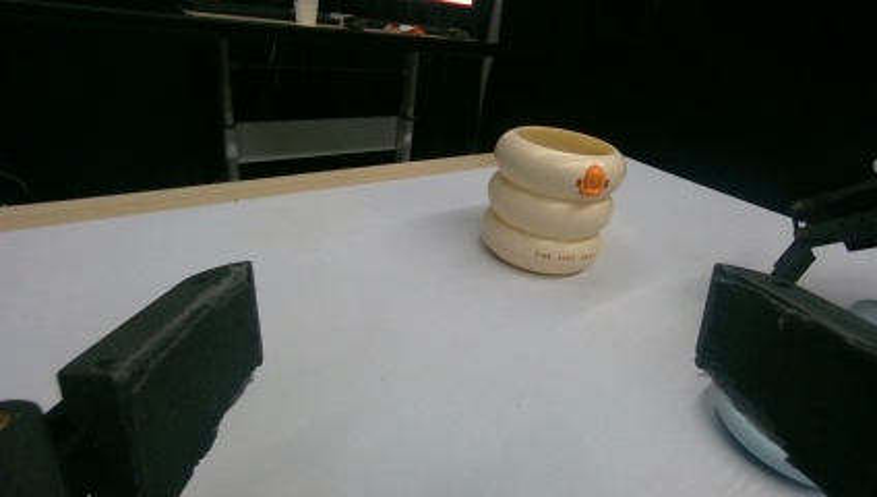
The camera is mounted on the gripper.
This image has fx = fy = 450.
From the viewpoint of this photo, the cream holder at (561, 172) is 12.6 inches away.
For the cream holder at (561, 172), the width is 3.9 inches.
